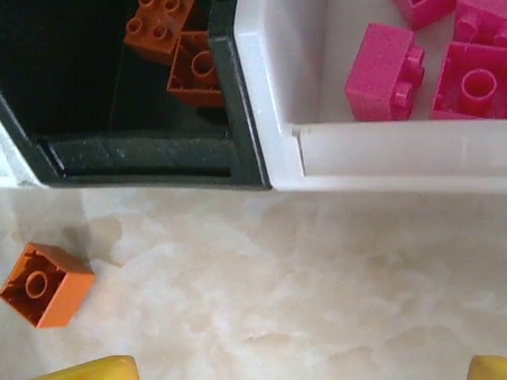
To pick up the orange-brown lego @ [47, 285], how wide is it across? 3.7 centimetres
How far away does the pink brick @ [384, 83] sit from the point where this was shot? It's 17.4 centimetres away.
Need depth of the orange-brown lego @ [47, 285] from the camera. 21.4 centimetres from the camera.
